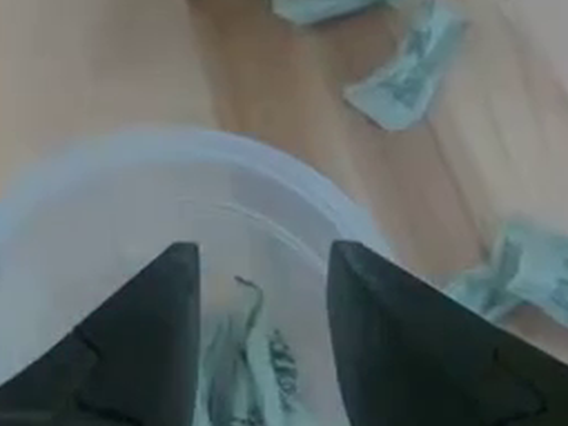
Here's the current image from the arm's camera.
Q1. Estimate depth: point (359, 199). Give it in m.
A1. Close to 0.261 m.

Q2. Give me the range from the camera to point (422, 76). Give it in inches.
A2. Close to 10.9 in.

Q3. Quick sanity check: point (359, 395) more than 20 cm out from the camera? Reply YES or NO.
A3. NO

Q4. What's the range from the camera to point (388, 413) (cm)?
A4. Looks like 8.5 cm.

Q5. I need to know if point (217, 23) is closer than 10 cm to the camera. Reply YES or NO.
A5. NO

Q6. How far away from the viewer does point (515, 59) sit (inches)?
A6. Roughly 11.4 in from the viewpoint.

